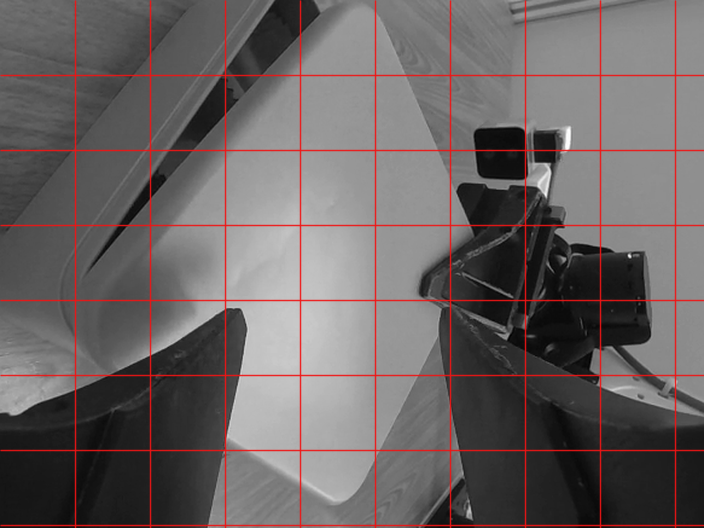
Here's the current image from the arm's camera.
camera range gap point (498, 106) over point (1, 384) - 541 millimetres
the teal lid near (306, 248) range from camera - 199 millimetres
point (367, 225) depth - 227 millimetres
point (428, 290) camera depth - 266 millimetres
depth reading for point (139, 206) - 161 millimetres
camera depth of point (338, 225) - 212 millimetres
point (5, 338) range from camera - 175 millimetres
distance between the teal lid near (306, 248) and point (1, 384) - 127 millimetres
